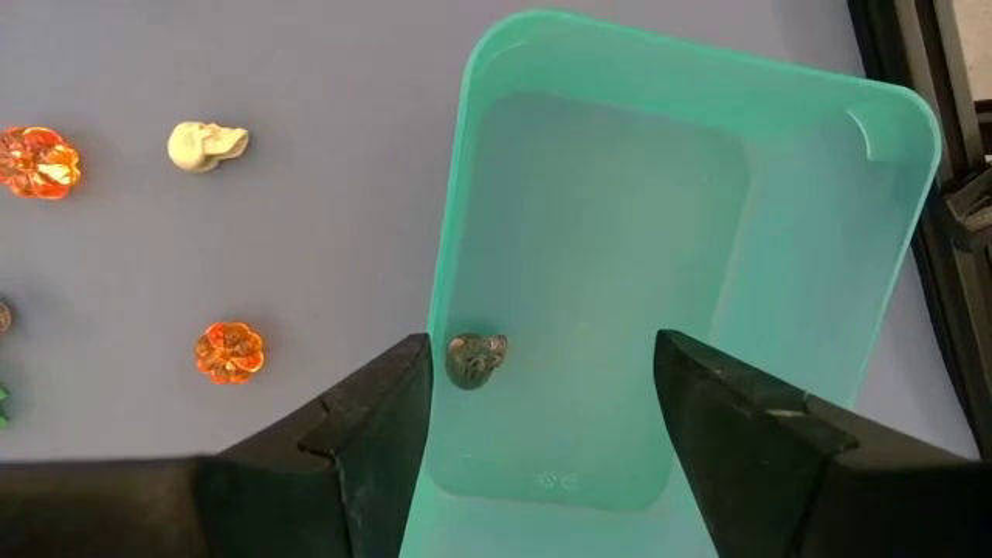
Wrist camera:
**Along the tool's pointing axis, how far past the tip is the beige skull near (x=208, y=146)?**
0.074m

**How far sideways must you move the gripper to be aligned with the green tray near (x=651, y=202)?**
right: 0.051m

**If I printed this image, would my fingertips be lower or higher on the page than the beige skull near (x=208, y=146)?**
lower

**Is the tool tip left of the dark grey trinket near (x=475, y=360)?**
no

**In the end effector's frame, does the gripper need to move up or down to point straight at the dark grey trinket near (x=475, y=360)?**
down

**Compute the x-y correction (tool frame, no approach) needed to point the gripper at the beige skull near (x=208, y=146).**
left: 0.105m and up: 0.038m

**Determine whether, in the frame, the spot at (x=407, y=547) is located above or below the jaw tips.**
below

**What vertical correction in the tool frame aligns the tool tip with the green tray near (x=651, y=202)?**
up: 0.015m

